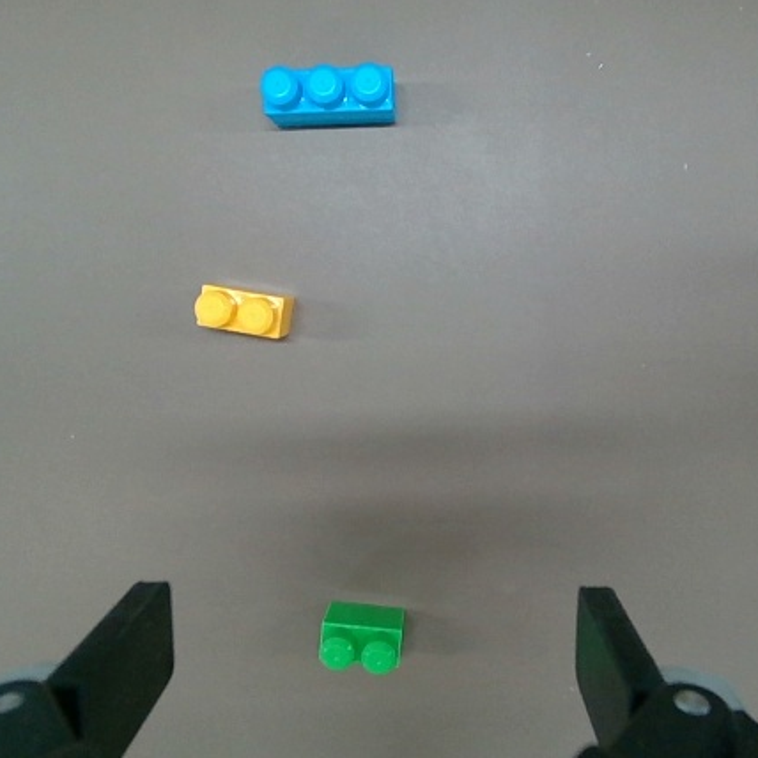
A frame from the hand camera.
For the fingers to line up with the yellow block, the hand should shift 11.4 cm left.
To bring the fingertips to the green brick, the gripper must move 3.9 cm left, 19.5 cm down and 34.9 cm forward.
For the fingertips to be even with the yellow block, the arm must advance 34.2 cm.
The up/down move of the end effector in its own frame that lines it up with the yellow block is 5.2 cm up.
